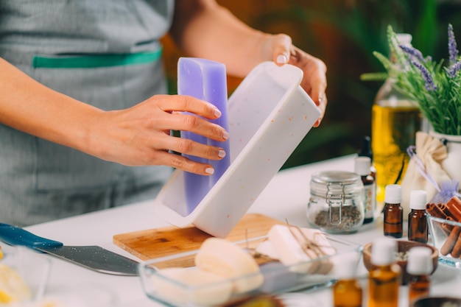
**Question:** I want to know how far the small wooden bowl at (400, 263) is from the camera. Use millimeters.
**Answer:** approximately 1125mm

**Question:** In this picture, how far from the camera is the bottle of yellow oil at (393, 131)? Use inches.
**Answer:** approximately 57.3in

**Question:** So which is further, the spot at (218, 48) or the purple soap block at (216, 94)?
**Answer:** the spot at (218, 48)

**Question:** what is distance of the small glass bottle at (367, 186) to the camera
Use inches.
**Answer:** approximately 53.7in

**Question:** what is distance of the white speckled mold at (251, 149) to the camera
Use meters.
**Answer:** approximately 1.227m

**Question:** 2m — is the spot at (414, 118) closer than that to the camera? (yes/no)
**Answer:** yes

